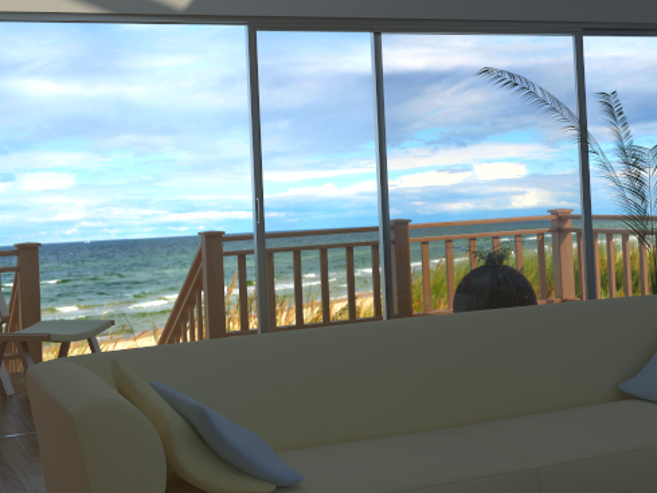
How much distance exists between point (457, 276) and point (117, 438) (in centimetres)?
398

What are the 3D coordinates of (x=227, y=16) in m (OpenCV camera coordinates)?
(-0.52, -1.18, 6.11)

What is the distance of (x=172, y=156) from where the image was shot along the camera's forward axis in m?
12.7

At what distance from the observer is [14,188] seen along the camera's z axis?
40.2ft

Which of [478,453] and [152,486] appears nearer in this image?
[152,486]

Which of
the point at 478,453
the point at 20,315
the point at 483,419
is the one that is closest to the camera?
the point at 478,453

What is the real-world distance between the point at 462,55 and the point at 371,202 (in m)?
1.00

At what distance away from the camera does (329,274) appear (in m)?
6.40

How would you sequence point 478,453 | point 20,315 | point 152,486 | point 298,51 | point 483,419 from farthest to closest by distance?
1. point 20,315
2. point 298,51
3. point 483,419
4. point 478,453
5. point 152,486

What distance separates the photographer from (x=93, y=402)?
2.89m

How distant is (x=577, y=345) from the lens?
13.4ft

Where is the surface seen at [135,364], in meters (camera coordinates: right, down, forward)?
(-0.57, 0.34, 3.63)

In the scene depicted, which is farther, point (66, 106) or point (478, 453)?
point (66, 106)

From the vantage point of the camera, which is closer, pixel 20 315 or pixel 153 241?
pixel 20 315

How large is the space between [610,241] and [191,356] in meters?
4.01

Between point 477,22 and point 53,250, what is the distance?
22.8ft

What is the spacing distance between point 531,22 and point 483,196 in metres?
1.06

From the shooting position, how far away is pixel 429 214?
659cm

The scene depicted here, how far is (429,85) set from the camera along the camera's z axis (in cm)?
657

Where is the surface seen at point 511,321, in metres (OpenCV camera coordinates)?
(0.63, 0.26, 4.09)

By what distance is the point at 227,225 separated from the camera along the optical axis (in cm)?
1281

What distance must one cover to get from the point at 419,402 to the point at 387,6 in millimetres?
3120

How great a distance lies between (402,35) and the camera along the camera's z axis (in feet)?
21.3
